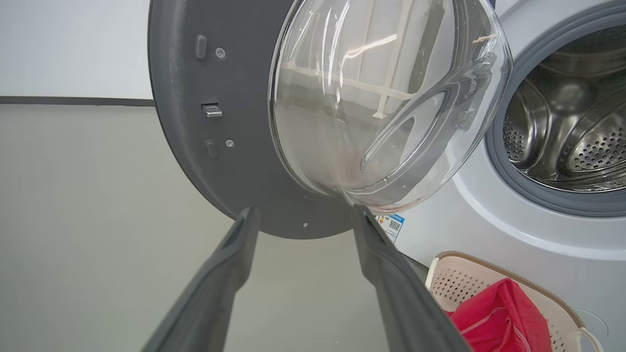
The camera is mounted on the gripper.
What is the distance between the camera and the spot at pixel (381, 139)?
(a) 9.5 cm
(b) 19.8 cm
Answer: b
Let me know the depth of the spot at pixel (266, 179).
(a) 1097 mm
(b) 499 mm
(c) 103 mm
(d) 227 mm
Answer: d
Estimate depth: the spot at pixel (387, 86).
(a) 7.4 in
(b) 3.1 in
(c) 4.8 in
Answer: a
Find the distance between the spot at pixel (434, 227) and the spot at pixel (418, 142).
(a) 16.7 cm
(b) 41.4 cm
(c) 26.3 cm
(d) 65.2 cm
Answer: b
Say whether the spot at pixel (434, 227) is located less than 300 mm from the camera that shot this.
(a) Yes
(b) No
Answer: b
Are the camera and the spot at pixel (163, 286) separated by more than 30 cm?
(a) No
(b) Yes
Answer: b
